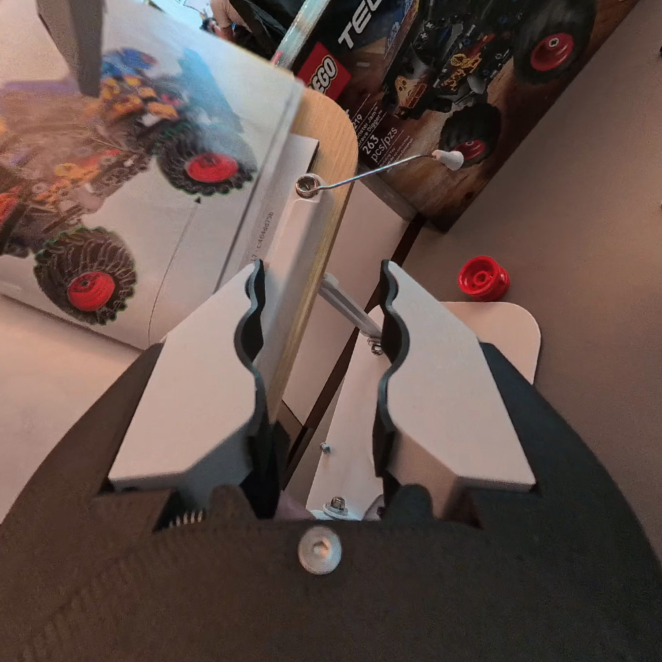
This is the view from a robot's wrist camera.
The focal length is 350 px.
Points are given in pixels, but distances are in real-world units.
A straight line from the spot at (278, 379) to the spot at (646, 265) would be 21.7 centimeters long.
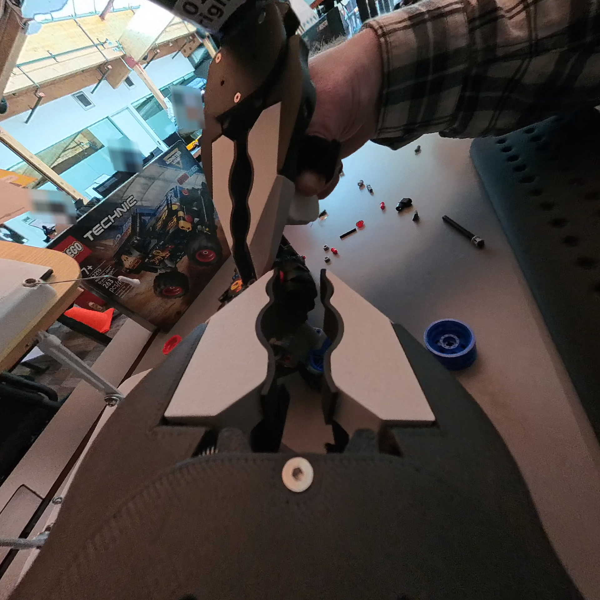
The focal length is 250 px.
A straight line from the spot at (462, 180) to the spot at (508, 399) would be 25.5 centimeters long.
